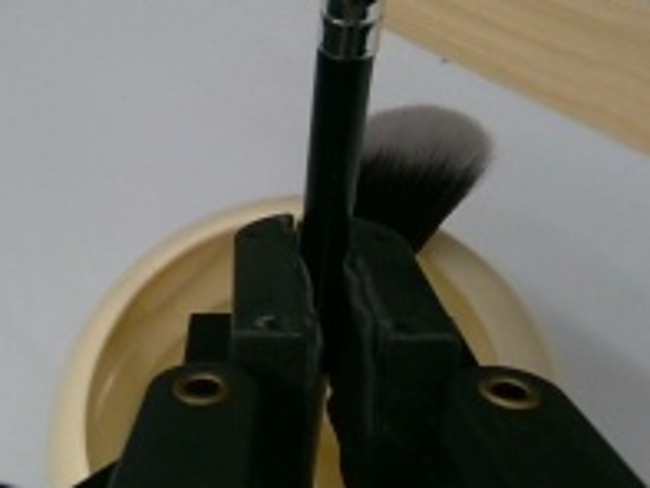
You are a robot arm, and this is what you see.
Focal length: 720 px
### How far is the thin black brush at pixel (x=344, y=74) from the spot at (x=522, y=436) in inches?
About 1.7 inches

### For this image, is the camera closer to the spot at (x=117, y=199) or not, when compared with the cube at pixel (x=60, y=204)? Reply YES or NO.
No cube in view

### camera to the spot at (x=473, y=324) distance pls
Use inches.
About 5.6 inches

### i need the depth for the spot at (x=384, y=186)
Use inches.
About 4.4 inches

